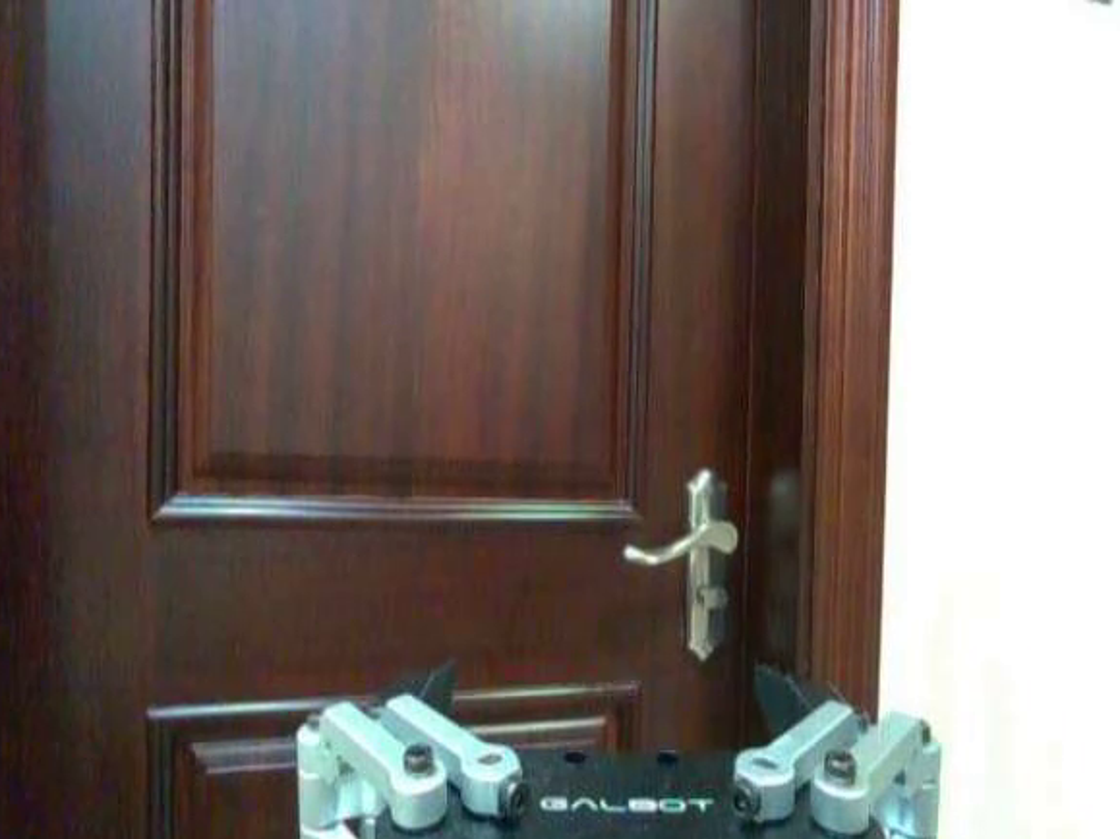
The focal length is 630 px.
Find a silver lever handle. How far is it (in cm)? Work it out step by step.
Location: (718, 536)
Endpoints: (623, 554), (738, 534)
Apparent size = sqrt((738 - 623)**2 + (554 - 534)**2) = 117 px
Actual size ~ 11.2 cm
Depth = focal length * actual size / apparent size = 630 * 11.2 / 117 = 60.3 cm
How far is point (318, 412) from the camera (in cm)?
56.9
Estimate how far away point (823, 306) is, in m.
0.572
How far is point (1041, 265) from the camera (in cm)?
63.5
